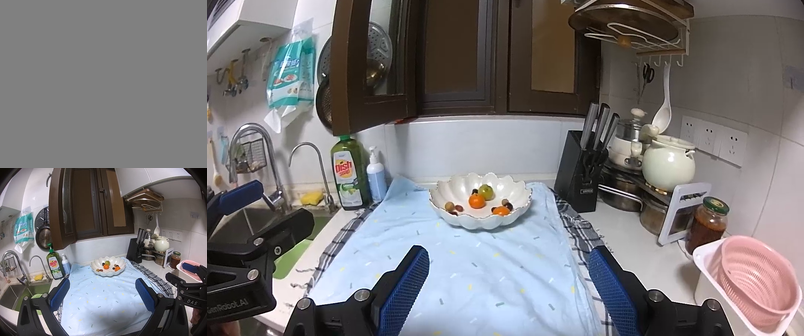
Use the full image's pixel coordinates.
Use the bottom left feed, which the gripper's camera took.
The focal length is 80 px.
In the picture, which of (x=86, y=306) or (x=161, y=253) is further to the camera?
(x=161, y=253)

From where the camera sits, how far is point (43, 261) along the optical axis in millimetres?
587

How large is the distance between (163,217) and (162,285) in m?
0.645

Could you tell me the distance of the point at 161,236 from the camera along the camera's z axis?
57.0 centimetres

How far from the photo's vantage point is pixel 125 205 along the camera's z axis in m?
0.762

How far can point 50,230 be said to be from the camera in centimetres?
32.7

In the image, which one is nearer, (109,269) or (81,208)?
(109,269)

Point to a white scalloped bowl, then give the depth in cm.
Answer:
(108, 273), 50.7 cm

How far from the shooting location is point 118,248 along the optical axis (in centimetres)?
80.6

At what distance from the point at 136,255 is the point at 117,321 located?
576 mm

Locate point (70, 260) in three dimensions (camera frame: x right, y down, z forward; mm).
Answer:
(-288, 38, 677)

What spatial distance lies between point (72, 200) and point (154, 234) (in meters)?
0.848

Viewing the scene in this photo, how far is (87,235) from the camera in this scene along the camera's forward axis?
2.648 ft

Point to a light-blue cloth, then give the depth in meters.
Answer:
(103, 297), 0.383 meters

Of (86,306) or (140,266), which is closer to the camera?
(86,306)

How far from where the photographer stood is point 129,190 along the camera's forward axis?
50.8 centimetres

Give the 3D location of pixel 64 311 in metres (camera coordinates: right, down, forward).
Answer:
(-0.182, 0.272, 0.284)

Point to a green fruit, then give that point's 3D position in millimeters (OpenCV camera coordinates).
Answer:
(107,263), at (44, 65, 700)

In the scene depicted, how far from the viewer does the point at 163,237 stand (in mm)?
552

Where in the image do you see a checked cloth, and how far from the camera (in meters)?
(155, 277), 0.458 meters

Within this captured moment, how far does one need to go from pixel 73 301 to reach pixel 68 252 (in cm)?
42.6
